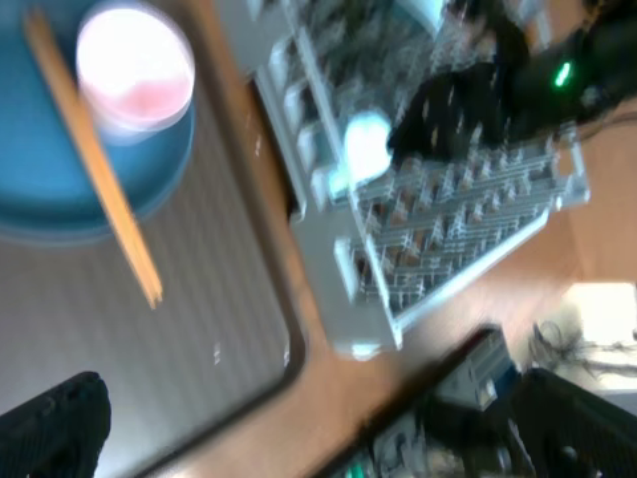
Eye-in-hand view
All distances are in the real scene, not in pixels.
The segment joining the spot at 93,75 and the spot at 72,124 has a length of 47mm.
The camera is separated from the spot at 465,104 by 302mm.
Relative to the camera, the spot at 116,72 sits at a depth of 294mm.
Of the spot at 93,75 and the spot at 198,96, the camera is farther from the spot at 198,96.
The spot at 76,138 appears at a camera distance of 308mm.
Relative to the camera, the spot at 72,124 sits at a depth of 309mm.
